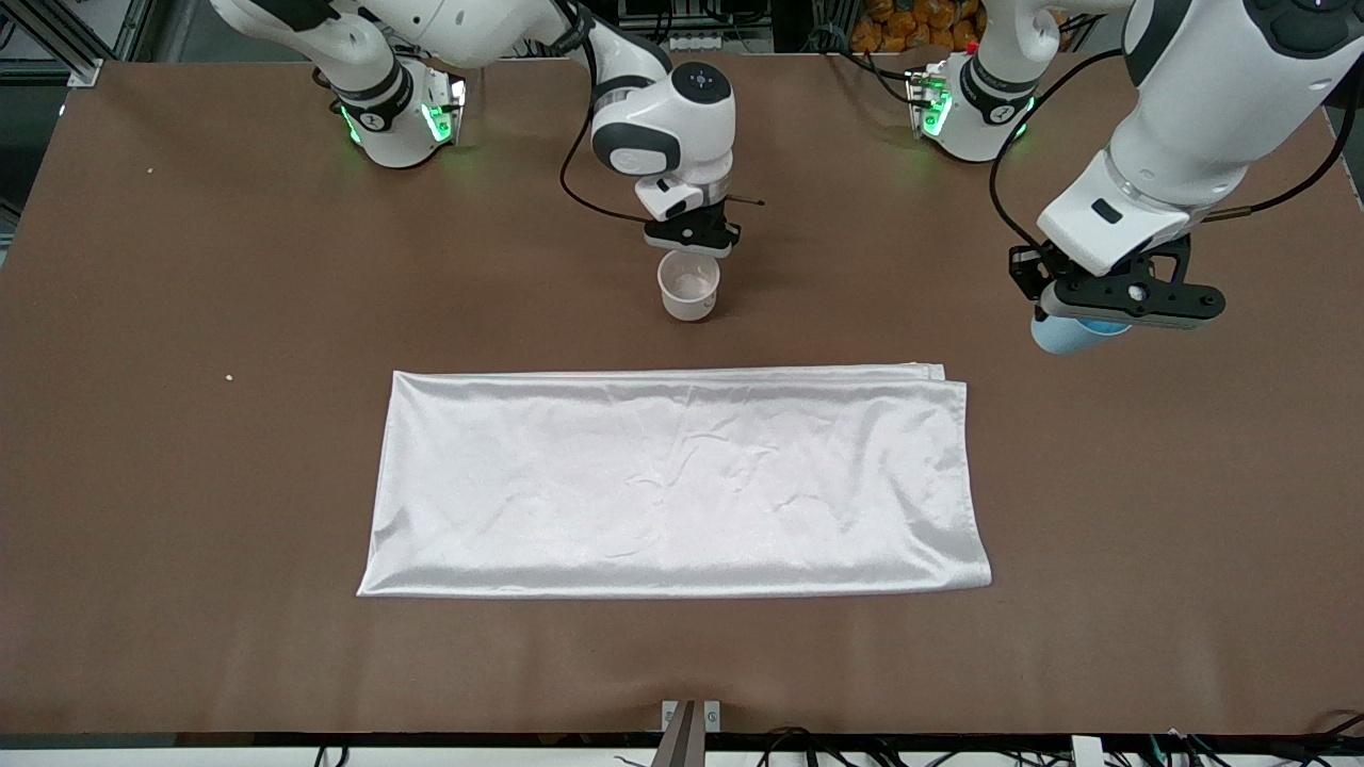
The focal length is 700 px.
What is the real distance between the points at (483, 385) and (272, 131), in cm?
68.3
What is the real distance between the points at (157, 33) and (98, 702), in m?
2.422
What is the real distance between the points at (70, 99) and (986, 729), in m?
1.915
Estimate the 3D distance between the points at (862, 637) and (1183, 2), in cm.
81.0
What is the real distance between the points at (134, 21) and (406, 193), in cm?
196.0
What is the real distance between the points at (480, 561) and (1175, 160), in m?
0.935
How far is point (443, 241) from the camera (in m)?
1.225
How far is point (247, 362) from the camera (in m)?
1.151
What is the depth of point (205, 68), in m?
1.362
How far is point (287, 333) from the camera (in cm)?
116.5
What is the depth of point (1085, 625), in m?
0.987
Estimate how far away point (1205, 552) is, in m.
1.015
